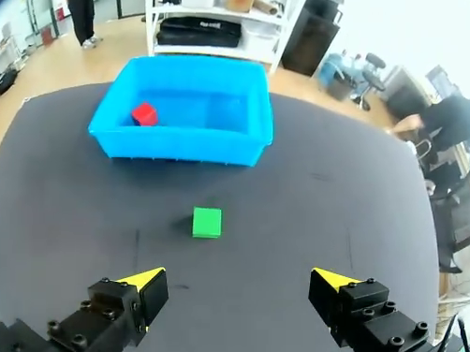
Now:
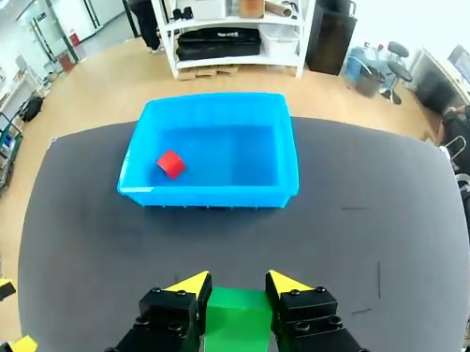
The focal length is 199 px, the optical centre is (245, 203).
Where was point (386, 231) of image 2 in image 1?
[353, 202]
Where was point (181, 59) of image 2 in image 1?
[159, 43]
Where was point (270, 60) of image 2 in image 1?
[246, 54]
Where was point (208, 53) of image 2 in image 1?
[187, 40]
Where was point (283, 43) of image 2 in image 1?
[262, 39]
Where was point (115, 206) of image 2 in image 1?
[83, 155]
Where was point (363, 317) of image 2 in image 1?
hidden
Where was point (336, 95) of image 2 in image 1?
[308, 92]
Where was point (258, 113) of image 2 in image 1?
[236, 81]
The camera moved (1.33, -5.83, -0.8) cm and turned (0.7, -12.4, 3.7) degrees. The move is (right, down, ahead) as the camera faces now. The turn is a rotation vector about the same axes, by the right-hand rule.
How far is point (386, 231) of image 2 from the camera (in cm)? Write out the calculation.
In image 1: (353, 202)
Lens distortion: too large to triangulate
Depth ~ 26.6 cm
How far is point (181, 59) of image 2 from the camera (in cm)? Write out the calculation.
In image 1: (159, 43)
Lens distortion: too large to triangulate
Depth ~ 133.0 cm
